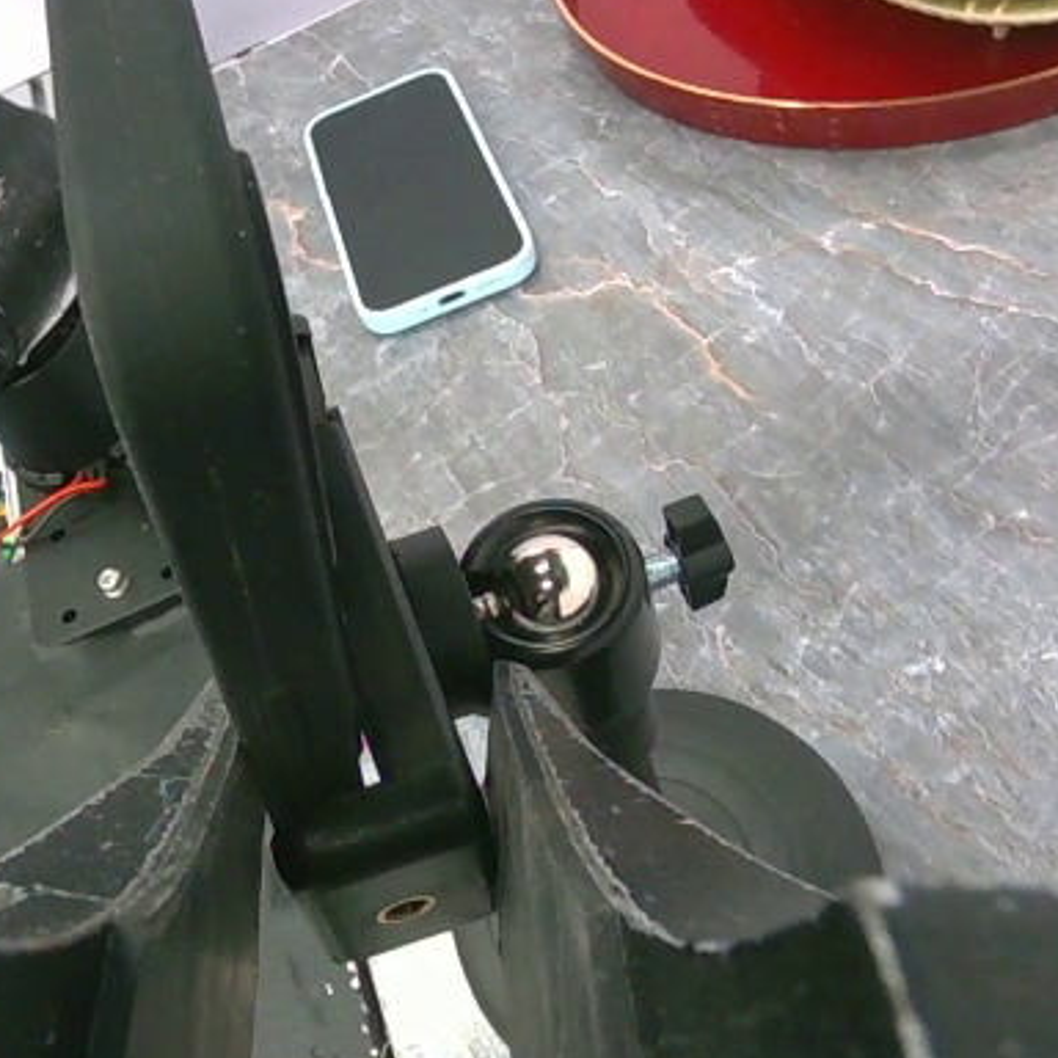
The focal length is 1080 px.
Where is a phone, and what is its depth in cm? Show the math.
Pixel: (417, 199)
Edge pixels: (333, 235), (495, 165)
Size in the image = √((495 − 333)² + (235 − 165)²) = 176 px
Actual size ≈ 7.5 cm
Distance = focal length × actual size / size in the image = 1080 × 7.5 / 176 = 46.0 cm
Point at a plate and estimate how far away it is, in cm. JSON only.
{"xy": [728, 39], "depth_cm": 46.8}
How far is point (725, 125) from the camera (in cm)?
43.1
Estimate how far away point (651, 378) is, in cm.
38.7
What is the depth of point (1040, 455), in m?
0.327
